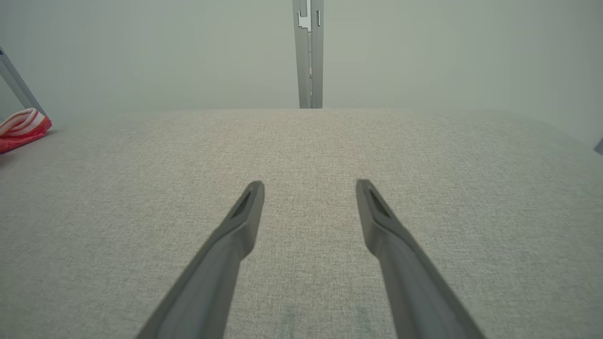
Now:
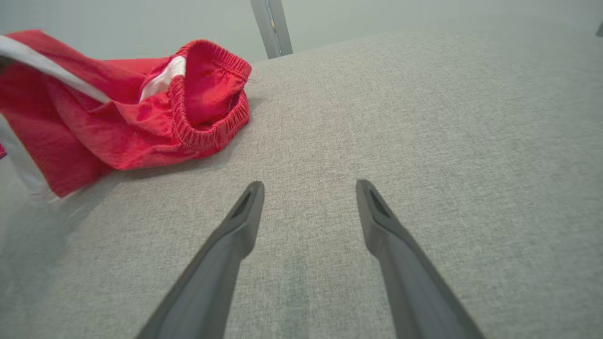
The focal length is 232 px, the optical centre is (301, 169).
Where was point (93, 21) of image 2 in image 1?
[149, 33]
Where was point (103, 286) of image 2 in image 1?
[129, 312]
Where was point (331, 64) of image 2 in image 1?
[364, 133]
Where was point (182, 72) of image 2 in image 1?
moved
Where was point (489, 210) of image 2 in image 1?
[497, 317]
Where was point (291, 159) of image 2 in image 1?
[323, 223]
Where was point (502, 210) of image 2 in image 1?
[508, 320]
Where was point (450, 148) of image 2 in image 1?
[467, 247]
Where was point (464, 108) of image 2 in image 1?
[482, 210]
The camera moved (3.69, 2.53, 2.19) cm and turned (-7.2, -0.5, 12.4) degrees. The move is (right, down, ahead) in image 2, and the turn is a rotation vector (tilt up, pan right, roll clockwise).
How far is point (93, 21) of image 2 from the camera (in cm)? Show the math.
Same point in image 1: (149, 33)
Lens distortion: too large to triangulate
Estimated depth: about 57.8 cm
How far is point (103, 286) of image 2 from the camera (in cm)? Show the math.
Same point in image 1: (129, 312)
Lens distortion: too large to triangulate
Estimated depth: about 15.5 cm
